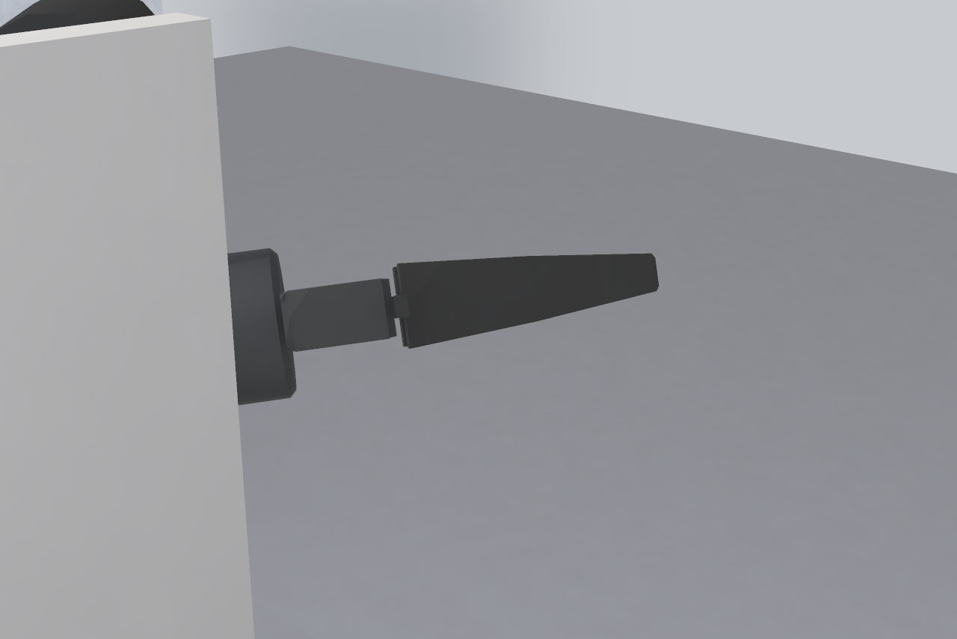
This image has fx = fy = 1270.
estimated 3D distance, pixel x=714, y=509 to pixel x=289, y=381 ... 195.8 centimetres.
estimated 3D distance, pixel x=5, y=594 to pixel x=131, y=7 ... 24.6 centimetres.
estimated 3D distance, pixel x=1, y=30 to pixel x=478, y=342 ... 267.8 centimetres.
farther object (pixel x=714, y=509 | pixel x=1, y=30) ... Pixel x=714, y=509.
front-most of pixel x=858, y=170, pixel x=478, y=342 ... Pixel x=478, y=342.
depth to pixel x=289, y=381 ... 54.9 centimetres.
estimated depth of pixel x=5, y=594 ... 44.0 centimetres.
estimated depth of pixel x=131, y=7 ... 53.4 centimetres.
